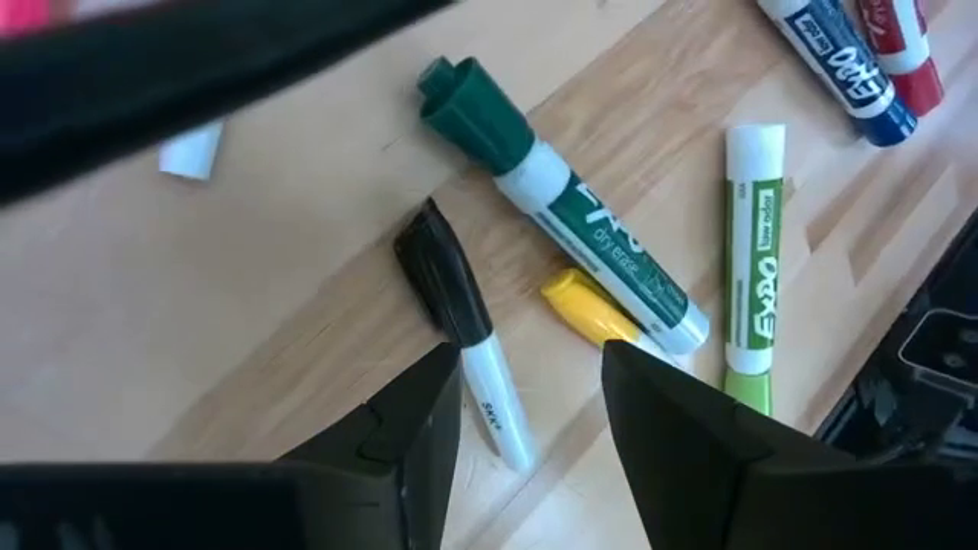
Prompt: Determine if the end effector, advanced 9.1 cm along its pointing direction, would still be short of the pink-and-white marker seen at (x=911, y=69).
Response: Yep.

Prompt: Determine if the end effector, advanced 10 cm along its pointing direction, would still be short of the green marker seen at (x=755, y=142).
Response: Nope.

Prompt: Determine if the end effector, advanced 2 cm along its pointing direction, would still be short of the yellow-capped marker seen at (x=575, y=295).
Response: Yep.

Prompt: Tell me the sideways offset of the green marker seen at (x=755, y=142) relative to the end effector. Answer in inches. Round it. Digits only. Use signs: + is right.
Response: +3

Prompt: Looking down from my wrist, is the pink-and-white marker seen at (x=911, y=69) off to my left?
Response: Nope.

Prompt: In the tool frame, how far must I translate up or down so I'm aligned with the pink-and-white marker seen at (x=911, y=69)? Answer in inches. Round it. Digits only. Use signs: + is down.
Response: -3

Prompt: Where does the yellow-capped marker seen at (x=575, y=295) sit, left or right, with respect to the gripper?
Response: right

